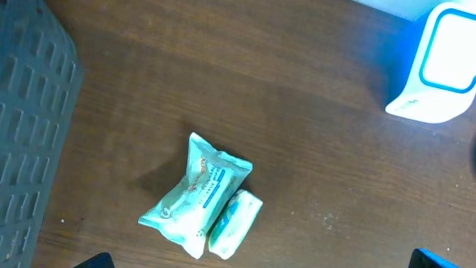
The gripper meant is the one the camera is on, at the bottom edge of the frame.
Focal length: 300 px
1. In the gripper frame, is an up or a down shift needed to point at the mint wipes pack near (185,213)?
Down
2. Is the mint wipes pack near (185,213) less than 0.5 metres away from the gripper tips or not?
Yes
